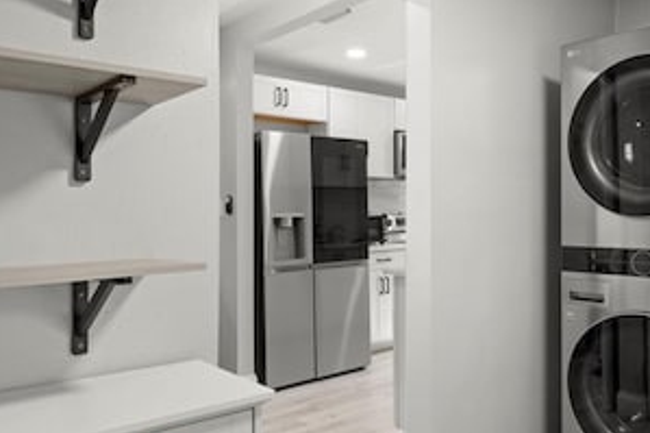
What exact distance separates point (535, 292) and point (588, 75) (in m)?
0.94

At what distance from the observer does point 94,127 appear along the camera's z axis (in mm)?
1430

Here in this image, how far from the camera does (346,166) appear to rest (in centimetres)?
467

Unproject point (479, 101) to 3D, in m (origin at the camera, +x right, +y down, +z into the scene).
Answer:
(0.61, -0.44, 2.39)

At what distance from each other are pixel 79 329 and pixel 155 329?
0.17 meters

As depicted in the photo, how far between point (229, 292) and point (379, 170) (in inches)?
65.6

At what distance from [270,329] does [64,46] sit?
3.02 metres

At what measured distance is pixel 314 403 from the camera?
13.1 feet

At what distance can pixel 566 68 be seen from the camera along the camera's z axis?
7.65 feet

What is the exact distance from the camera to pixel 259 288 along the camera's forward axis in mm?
4373

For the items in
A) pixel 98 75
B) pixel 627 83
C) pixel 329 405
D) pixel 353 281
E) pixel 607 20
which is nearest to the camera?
pixel 98 75

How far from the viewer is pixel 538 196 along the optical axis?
2.63 m

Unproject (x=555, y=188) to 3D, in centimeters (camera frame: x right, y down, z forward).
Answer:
(104, -13, 273)

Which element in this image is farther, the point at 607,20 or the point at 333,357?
the point at 333,357

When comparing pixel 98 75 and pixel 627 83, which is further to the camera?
pixel 627 83

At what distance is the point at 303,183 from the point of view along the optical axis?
4.45 metres

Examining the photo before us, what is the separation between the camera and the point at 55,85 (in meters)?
1.39

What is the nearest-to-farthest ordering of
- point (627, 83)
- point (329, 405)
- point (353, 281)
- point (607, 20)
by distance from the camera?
point (627, 83), point (607, 20), point (329, 405), point (353, 281)

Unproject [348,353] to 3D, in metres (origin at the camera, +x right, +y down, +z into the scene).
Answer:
(0.20, 1.00, 4.64)

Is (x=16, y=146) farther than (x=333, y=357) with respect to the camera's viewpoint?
No

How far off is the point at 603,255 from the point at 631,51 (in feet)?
2.41

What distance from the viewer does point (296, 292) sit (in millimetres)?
4390

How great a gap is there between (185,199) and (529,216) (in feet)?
5.09
